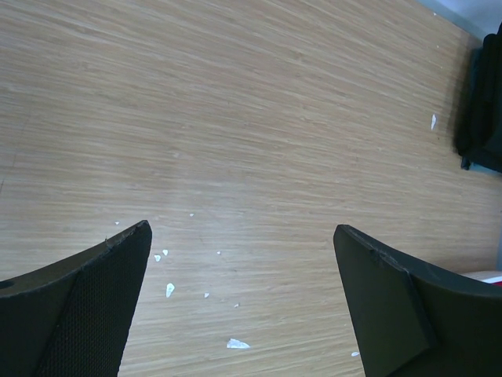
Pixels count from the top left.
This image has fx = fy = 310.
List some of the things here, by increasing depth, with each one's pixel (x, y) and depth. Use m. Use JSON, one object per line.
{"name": "white paper scrap", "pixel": [233, 343], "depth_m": 0.399}
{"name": "black fabric bag", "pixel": [478, 137], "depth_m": 0.529}

